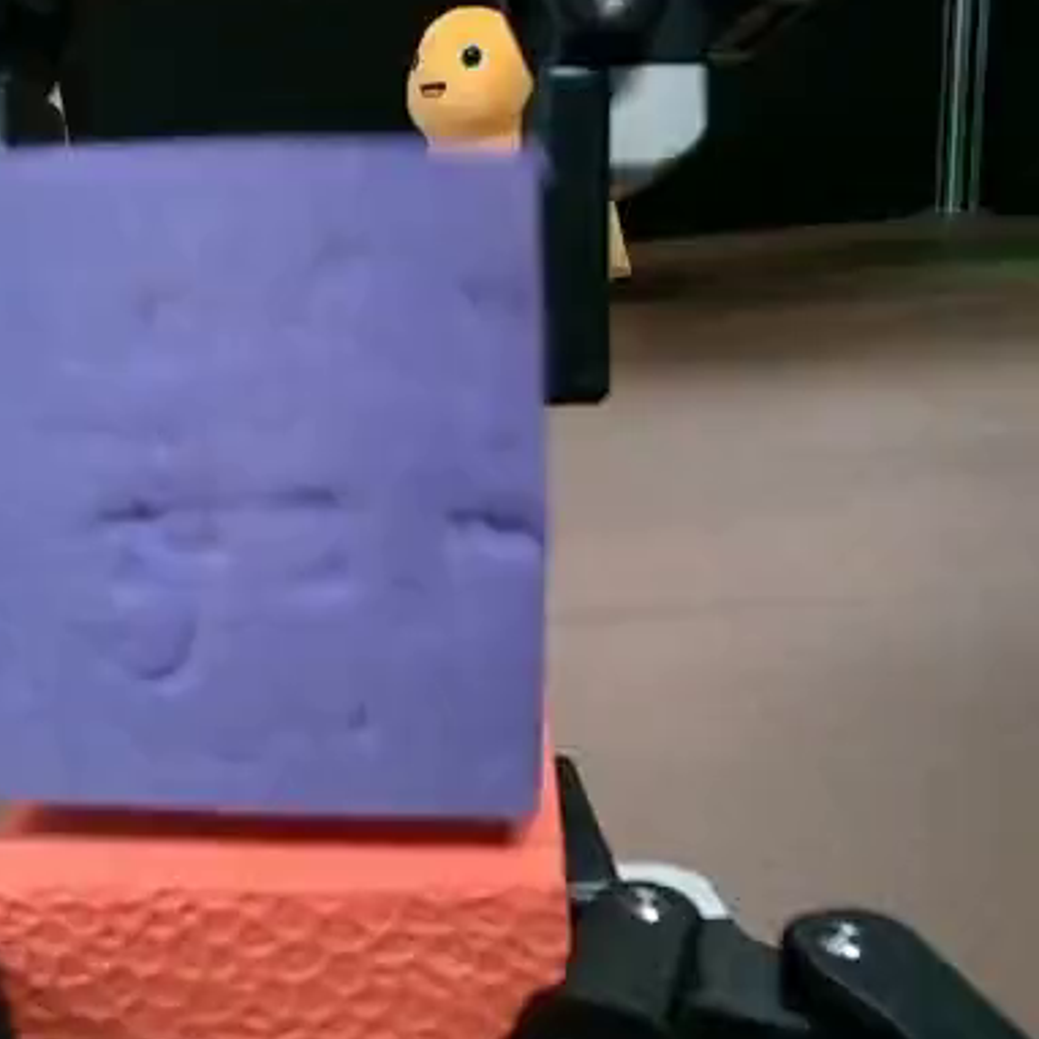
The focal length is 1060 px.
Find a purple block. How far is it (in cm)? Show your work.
Pixel: (218, 384)
Endpoints: (217, 142), (217, 811)
Apparent size = 811 − 142 = 669 px
Physical size ≈ 6.1 cm
Depth = focal length × physical size ÷ apparent size = 1060 × 6.1 ÷ 669 = 9.7 cm
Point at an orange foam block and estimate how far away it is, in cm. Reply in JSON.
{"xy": [178, 958], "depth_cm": 10.0}
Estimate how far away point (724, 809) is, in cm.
20.2
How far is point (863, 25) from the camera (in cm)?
127.9
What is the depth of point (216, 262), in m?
0.09
